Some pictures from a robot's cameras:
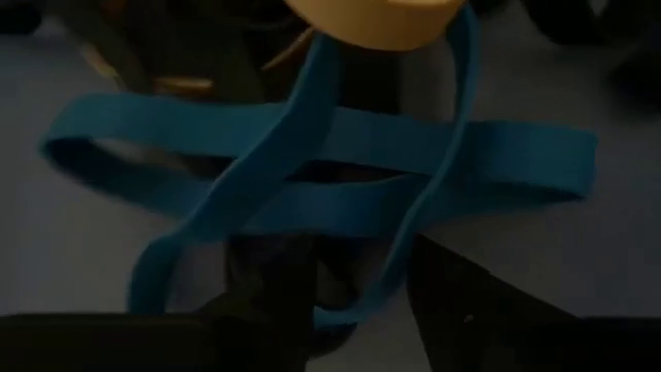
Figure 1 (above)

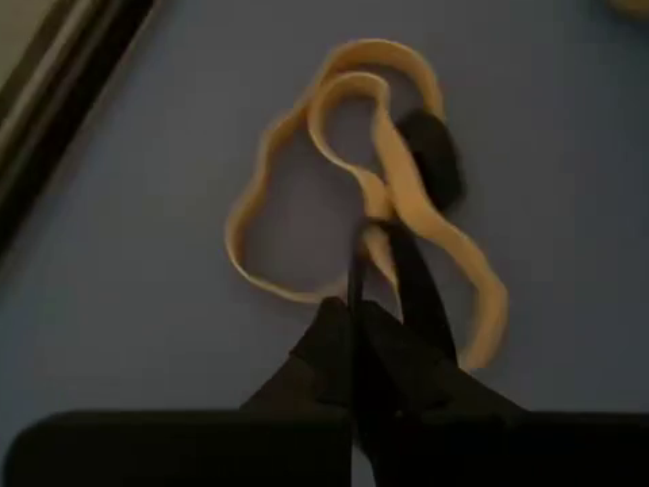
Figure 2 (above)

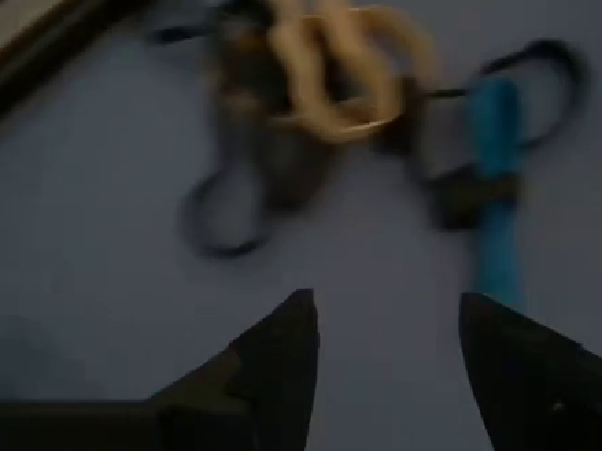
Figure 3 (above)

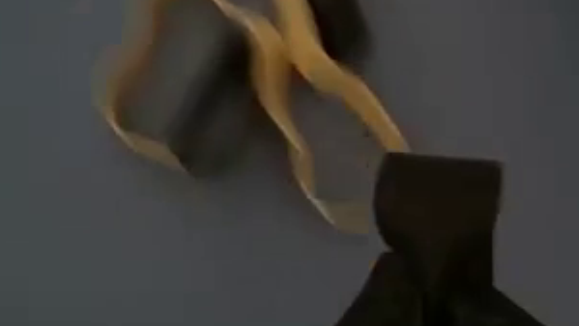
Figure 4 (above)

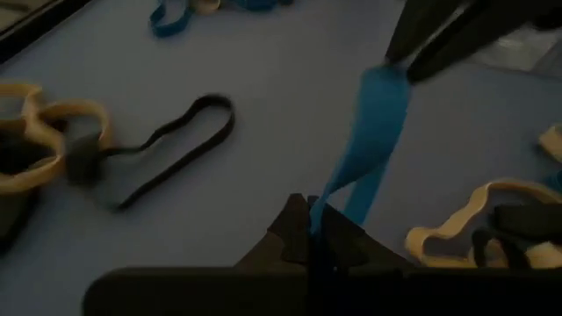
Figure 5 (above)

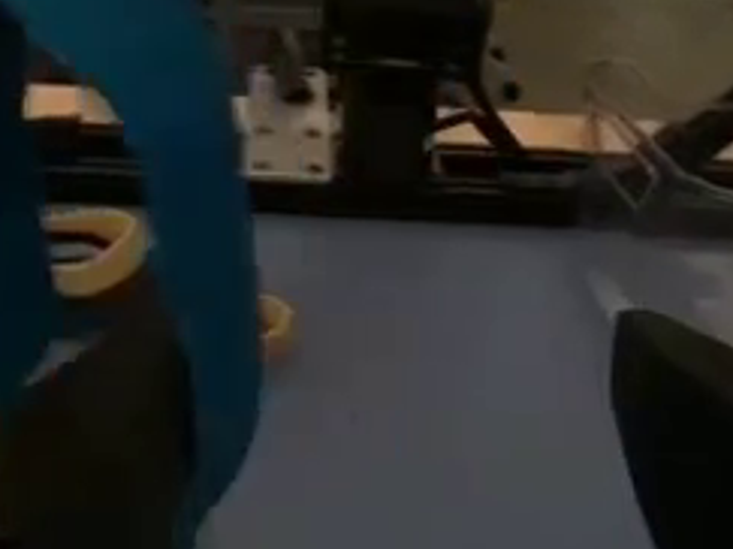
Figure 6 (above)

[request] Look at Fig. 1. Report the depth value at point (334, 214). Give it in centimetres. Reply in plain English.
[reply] The depth is 9.3 centimetres.
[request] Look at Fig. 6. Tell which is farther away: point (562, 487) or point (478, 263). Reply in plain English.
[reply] That would be point (478, 263).
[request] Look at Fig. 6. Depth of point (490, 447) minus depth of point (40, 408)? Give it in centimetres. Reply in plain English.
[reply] The gap is 31.9 centimetres.
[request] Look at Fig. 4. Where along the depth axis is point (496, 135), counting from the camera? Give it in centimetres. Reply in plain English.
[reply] Roughly 25.9 centimetres.
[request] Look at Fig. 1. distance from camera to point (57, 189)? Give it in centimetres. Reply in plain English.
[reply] Estimated at 12.8 centimetres.
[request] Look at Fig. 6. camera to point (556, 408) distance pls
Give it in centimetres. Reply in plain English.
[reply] About 42.3 centimetres.
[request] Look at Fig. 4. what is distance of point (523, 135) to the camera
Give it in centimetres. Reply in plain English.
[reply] Around 25.7 centimetres.
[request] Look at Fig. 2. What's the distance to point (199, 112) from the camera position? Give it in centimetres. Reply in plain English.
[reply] 23.7 centimetres or so.
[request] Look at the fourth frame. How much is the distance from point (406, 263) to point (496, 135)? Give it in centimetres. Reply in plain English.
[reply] Just about 17.9 centimetres.
